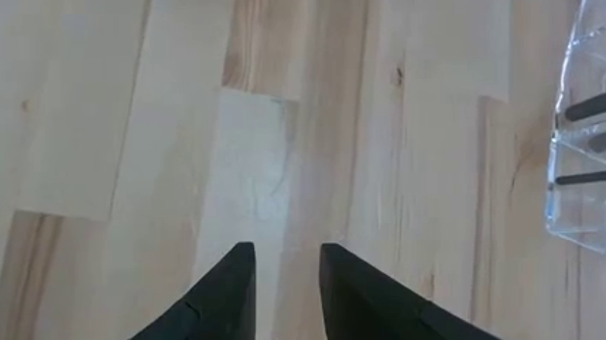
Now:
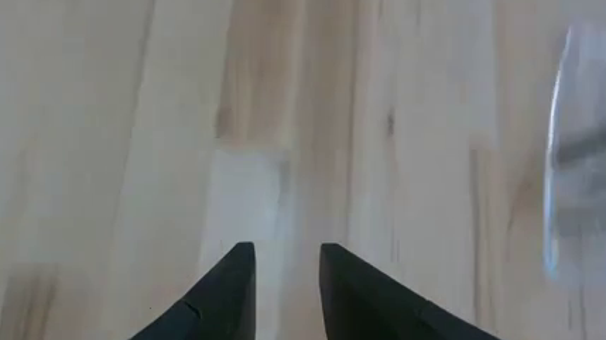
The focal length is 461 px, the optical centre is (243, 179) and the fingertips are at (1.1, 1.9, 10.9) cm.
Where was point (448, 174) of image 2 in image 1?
[456, 127]
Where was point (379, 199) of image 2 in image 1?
[385, 155]
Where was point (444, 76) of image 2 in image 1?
[457, 27]
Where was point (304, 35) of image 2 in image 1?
out of view
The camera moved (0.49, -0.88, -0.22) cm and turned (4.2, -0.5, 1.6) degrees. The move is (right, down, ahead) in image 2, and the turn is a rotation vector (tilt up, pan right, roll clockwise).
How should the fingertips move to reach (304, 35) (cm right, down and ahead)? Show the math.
In image 1: out of view, so can't triangulate
Estimated depth ≈ 27.4 cm
Right of the camera = (x - centre x) × depth / focal length = (304 - 243) × 27.4 / 461 = 3.6 cm
Down from the camera = (y - centre y) × depth / focal length = (35 - 179) × 27.4 / 461 = -8.6 cm
From the fingertips = (right, down, depth) - fingertips = (3.6, -8.6, 27.4) - (1.1, 1.9, 10.9) = (2.5, -10.5, 16.5) cm
Between the fingers? no
